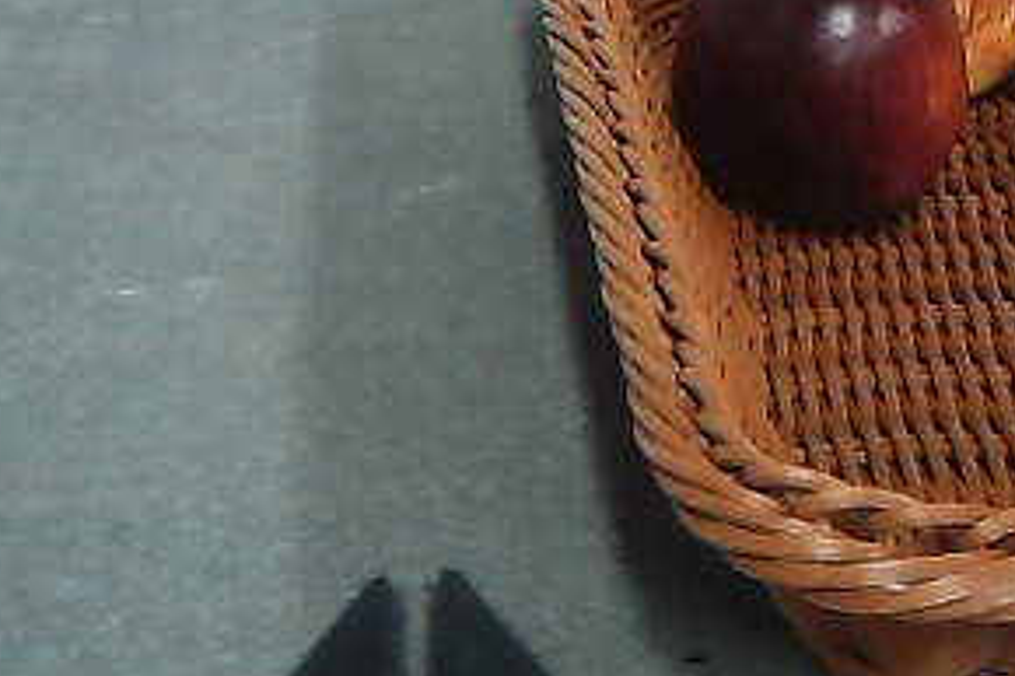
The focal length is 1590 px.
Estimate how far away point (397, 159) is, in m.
0.42
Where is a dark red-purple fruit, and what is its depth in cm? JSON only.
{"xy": [817, 61], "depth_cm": 33.0}
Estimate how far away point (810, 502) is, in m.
0.21
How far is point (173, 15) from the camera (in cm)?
49.8
